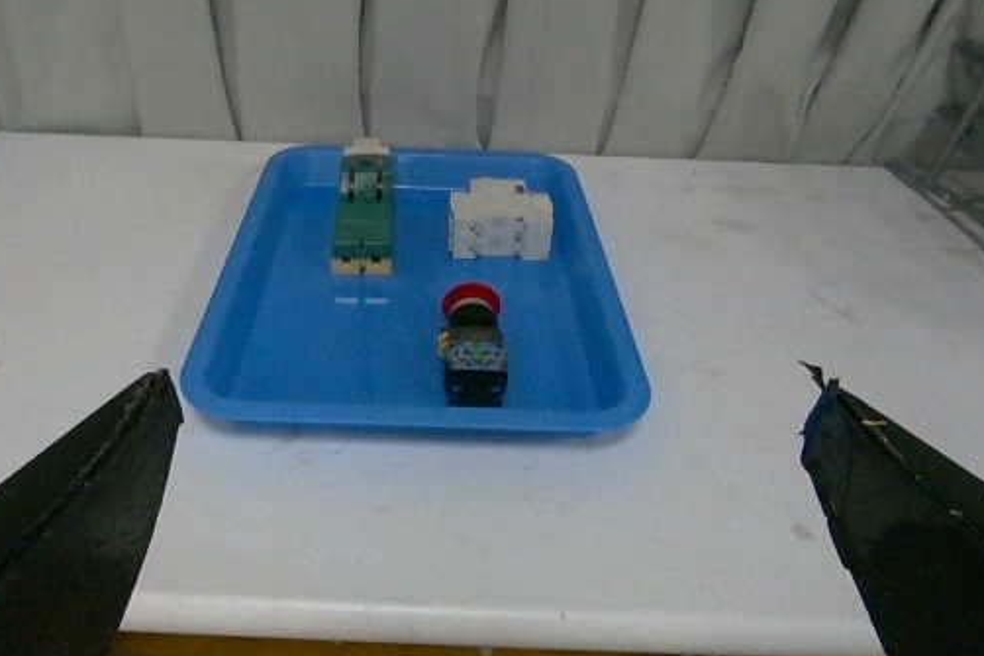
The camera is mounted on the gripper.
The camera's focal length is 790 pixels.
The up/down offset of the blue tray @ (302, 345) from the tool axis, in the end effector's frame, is 25.4 cm down.
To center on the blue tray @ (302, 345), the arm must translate left.
